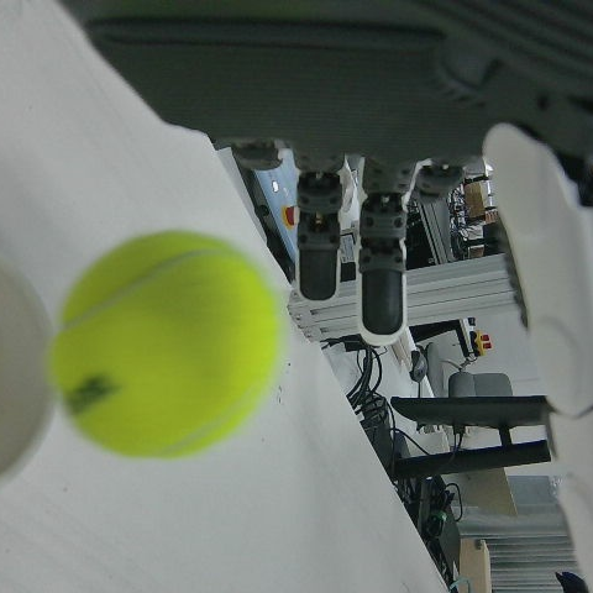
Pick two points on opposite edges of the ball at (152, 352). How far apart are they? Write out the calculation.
Actual span ≈ 7.7 cm
Endpoints: (65, 403), (270, 286)
Span in the image = √((270 - 65)² + (403 - 286)²) = 236 px
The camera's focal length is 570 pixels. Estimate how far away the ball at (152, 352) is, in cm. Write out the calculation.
Distance from the camera = focal length × actual span / span in the image = 570 × 7.7 / 236 = 18.6 cm
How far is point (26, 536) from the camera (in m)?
0.310
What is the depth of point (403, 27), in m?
0.071
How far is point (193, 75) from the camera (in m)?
0.081
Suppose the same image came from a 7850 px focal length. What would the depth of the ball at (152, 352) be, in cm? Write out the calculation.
Distance from the camera = focal length × actual span / span in the image = 7850 × 7.7 / 236 = 256.1 cm
